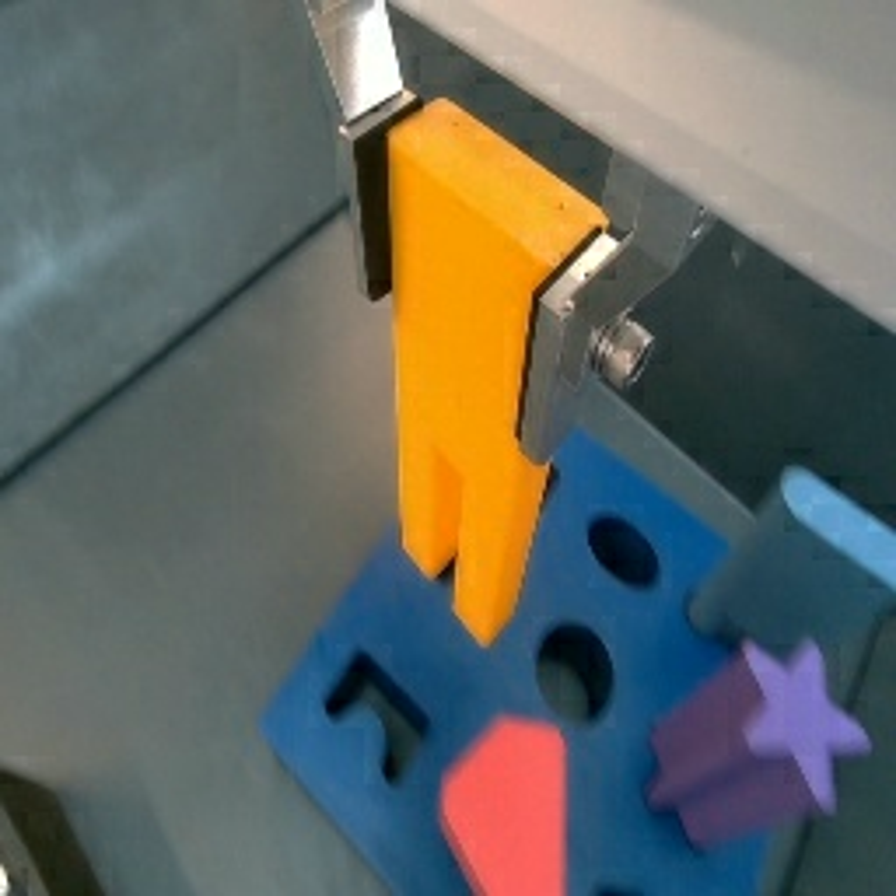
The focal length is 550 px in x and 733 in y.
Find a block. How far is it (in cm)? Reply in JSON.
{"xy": [505, 799], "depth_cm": 22.2}
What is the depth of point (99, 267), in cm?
41.4
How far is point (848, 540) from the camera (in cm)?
22.0
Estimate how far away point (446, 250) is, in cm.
12.9
